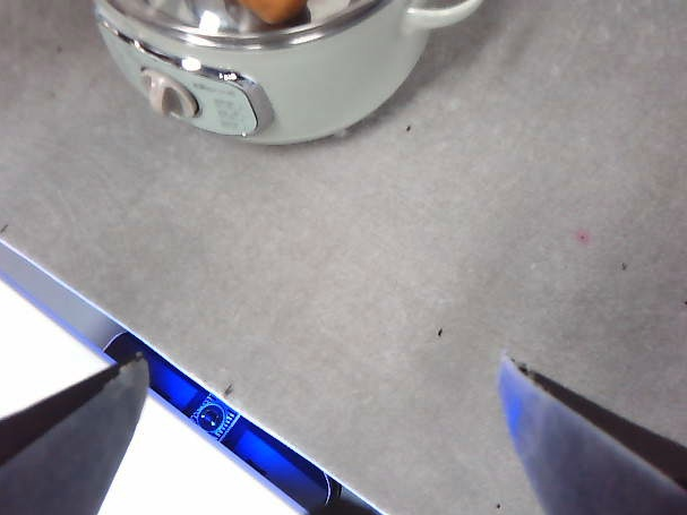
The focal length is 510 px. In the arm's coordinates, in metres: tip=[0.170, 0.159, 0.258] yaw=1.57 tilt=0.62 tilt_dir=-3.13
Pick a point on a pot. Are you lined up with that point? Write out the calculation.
Pot: at (238, 76)
Going straight down, the gripper lands at: (333, 387)
Error right in the picture ≈ -0.058 m
Error up in the picture ≈ 0.177 m
Picture right, in the arm's axes = (cos(yaw), sin(yaw)) = (cos(1.57), sin(1.57)) = (0.001, 1.000)
Picture up, in the arm's axes = (-sin(yaw), cos(yaw)) = (-1.000, 0.001)
Move = error right * picture right + error up * picture up = -0.058 * (0.001, 1.000) + 0.177 * (-1.000, 0.001) = (-0.177, -0.058) m
New position = tip + move = (0.170, 0.159) + (-0.177, -0.058) = (-0.007, 0.101) m
Length of the move = sqrt((-0.177)^2 + (-0.058)^2) = 0.186 m
Lined up (within 0.02 m)? 0.186 >= 0.02, so no
